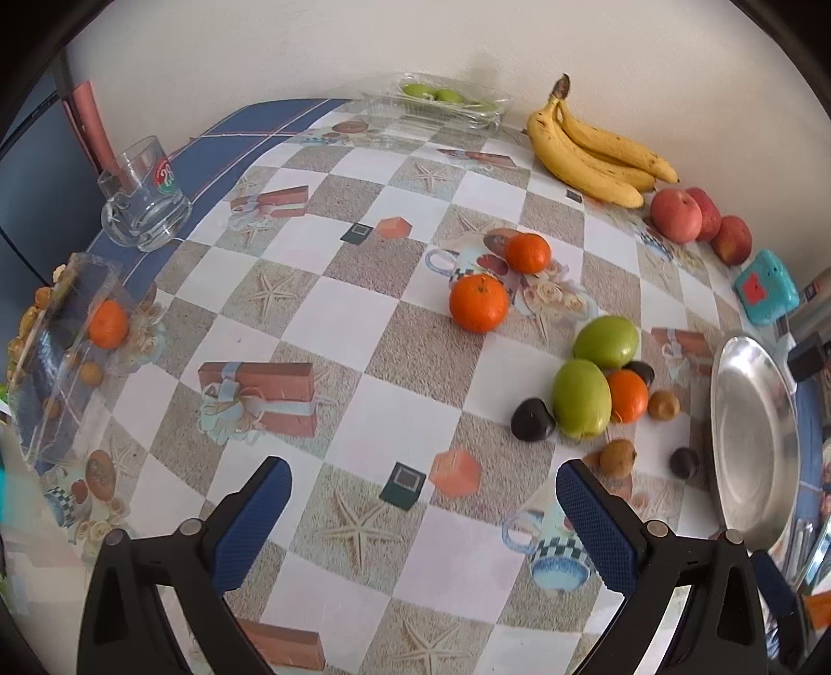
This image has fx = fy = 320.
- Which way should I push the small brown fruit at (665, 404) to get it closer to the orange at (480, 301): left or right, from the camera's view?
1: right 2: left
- 2: left
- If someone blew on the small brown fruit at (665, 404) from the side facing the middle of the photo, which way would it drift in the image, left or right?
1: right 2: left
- 1: right
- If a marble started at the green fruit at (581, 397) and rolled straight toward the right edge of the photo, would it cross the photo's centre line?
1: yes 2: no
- 2: no
